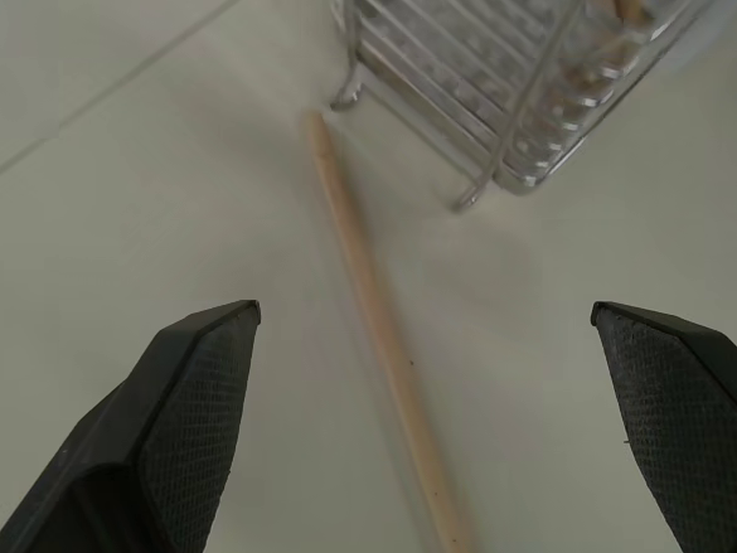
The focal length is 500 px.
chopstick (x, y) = (x=396, y=368)
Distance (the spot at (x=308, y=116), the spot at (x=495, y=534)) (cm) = 16
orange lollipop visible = no
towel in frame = no
